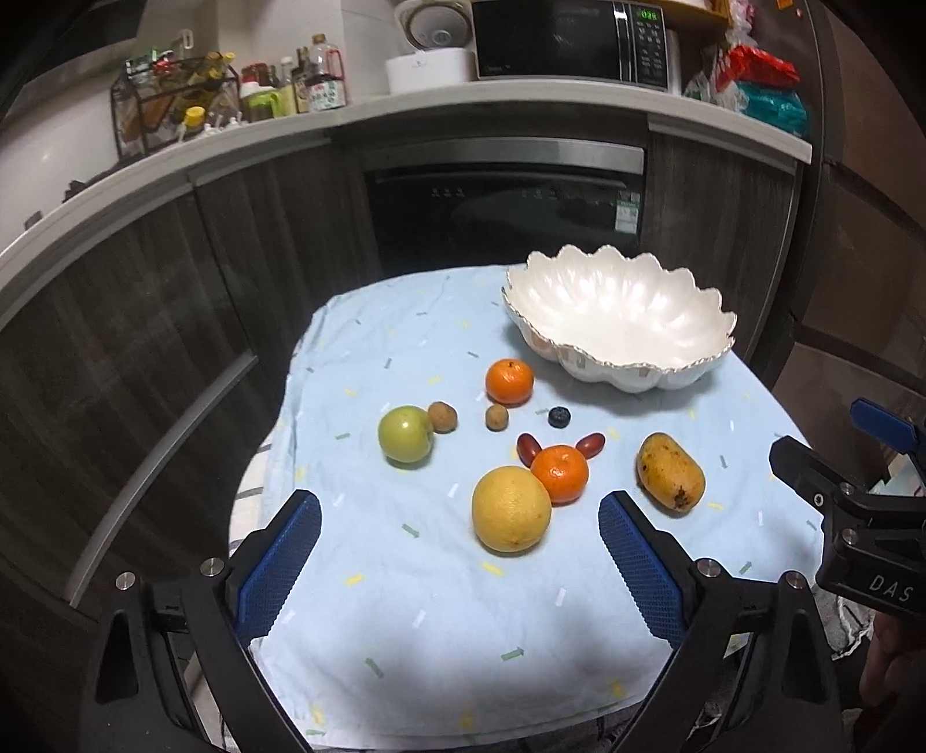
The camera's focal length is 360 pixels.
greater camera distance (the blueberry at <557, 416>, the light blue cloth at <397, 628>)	The blueberry
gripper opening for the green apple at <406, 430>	0.044 m
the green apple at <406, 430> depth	0.278 m
